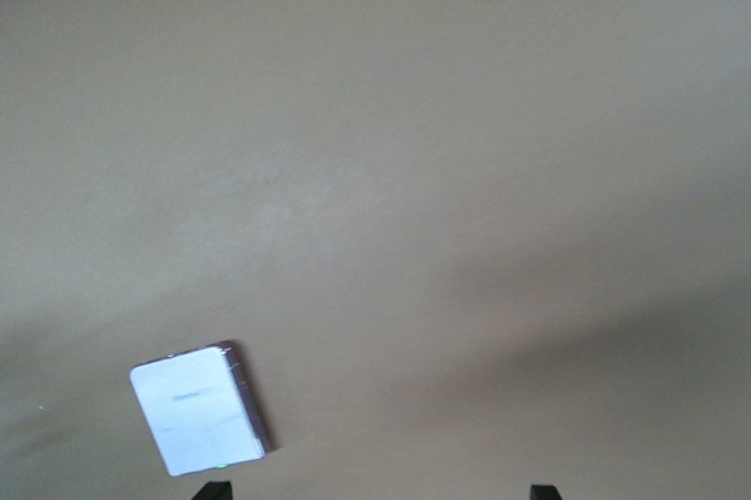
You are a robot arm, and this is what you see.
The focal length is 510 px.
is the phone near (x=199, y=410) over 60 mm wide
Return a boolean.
True
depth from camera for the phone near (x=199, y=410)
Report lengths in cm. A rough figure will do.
34 cm.
